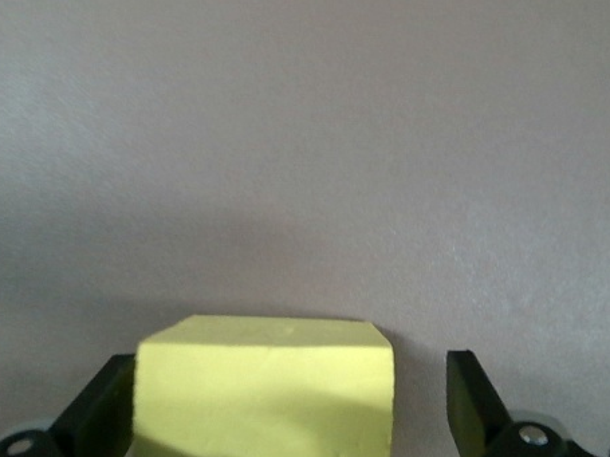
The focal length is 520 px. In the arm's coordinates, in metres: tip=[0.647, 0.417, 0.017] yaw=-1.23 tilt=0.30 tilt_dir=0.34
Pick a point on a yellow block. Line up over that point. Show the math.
Yellow block: pixel (252, 404)
Spot straight below the gripper: (294, 361)
Gap right in the picture ~ -0.008 m
Gap up in the picture ~ -0.004 m
Picture right, in the arm's axes = (cos(yaw), sin(yaw)) = (cos(-1.23), sin(-1.23)) = (0.334, -0.942)
Picture up, in the arm's axes = (-sin(yaw), cos(yaw)) = (0.942, 0.334)
Move = gap right * picture right + gap up * picture up = -0.008 * (0.334, -0.942) + (-0.004) * (0.942, 0.334) = (-0.006, 0.006) m
New position = tip + move = (0.647, 0.417) + (-0.006, 0.006) = (0.641, 0.423) m
Distance to move = sqrt((-0.006)**2 + 0.006**2) = 0.008 m
Already lined up (within 0.02 m)? 0.008 < 0.02, so yes
